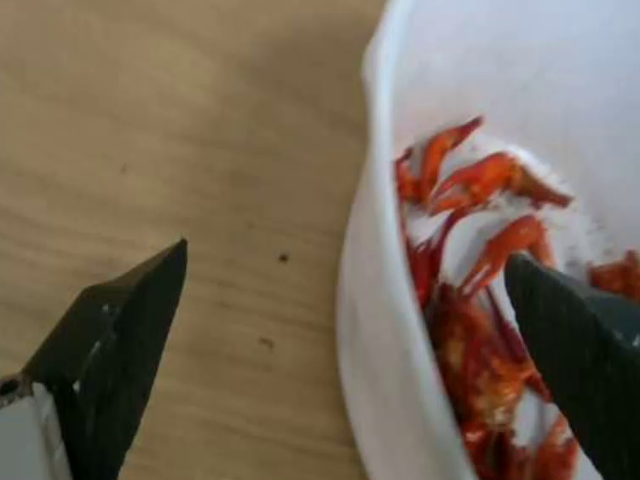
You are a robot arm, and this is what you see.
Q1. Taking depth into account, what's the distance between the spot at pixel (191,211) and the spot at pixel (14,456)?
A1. approx 124 mm

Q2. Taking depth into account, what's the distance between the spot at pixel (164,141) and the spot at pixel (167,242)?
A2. approx 37 mm

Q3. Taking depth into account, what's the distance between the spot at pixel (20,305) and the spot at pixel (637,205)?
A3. approx 284 mm

